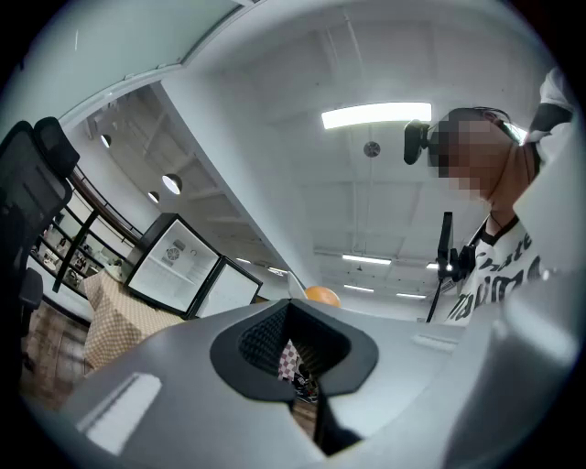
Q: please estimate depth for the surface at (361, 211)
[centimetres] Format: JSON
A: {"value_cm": 314.0}
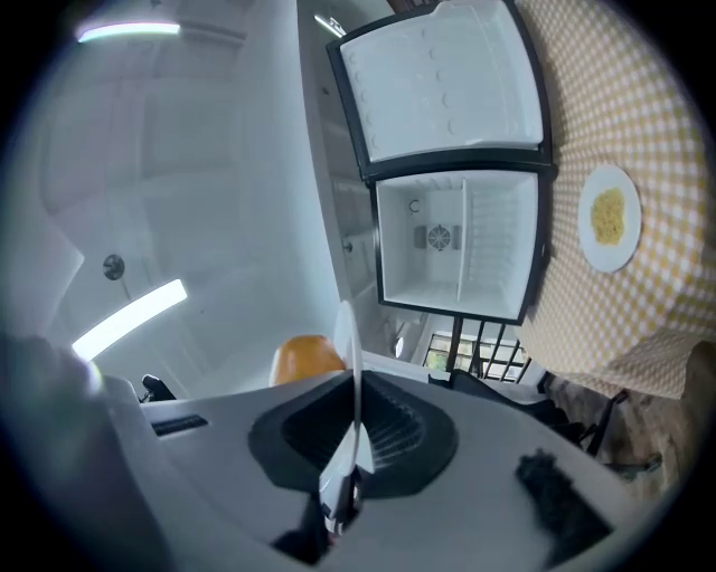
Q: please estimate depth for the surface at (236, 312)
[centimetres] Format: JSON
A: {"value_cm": 224.7}
